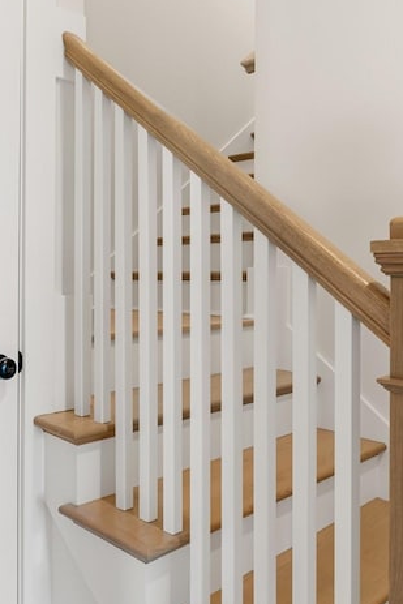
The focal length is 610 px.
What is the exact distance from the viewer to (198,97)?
3.10 m

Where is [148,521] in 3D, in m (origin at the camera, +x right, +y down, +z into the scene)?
(-0.12, 0.49, 1.38)

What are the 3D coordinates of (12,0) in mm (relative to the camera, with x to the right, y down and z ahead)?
(-472, -752, 1462)

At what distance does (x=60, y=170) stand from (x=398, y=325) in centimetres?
102

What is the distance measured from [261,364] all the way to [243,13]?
285cm

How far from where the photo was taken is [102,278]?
1.51 m

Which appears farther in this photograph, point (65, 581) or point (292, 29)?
point (292, 29)

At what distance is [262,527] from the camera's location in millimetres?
1113

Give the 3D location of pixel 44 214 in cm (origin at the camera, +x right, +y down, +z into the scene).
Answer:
(-41, -23, 155)

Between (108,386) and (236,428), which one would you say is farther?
(108,386)

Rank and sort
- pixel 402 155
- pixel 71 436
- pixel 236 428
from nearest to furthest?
pixel 236 428
pixel 71 436
pixel 402 155

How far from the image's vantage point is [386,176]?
1.95 metres

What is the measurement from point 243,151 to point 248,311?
1203 mm

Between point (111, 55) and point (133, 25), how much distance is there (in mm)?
230

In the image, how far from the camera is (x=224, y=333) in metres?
1.18

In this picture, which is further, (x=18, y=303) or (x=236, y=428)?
(x=18, y=303)

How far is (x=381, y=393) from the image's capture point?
2.04 meters

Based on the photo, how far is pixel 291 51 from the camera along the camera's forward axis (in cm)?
217

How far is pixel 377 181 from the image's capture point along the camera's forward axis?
6.47 feet

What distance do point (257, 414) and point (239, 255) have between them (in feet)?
0.99

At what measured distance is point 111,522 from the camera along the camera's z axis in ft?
4.52

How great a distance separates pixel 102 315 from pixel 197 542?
554mm

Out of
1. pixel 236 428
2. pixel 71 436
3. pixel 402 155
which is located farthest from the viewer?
pixel 402 155
